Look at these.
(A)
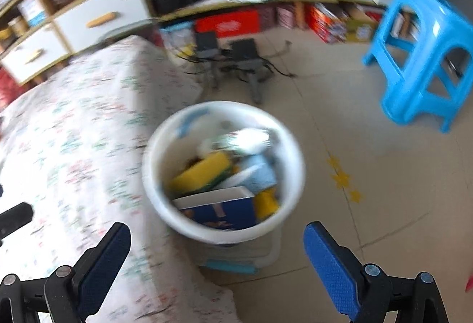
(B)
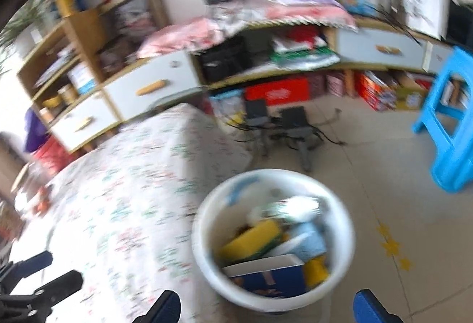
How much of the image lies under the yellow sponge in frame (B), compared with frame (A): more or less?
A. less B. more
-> A
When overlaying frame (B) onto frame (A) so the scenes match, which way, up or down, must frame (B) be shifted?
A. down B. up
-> B
